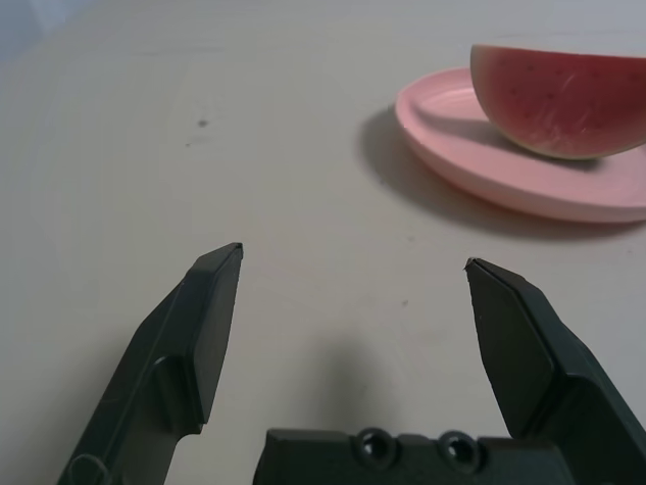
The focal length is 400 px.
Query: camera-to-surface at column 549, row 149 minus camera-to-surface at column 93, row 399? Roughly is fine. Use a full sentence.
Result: Behind the surface at column 93, row 399, at a greater camera distance, sits the surface at column 549, row 149, by 95 mm.
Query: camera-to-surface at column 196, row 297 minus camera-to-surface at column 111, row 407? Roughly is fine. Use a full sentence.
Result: Behind the surface at column 111, row 407, at a greater camera distance, sits the surface at column 196, row 297, by 26 mm.
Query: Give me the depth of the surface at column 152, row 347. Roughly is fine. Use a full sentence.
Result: The surface at column 152, row 347 has a depth from the camera of 80 mm.
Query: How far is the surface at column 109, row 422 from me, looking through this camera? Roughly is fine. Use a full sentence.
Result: The surface at column 109, row 422 lies at roughly 66 mm from the camera.
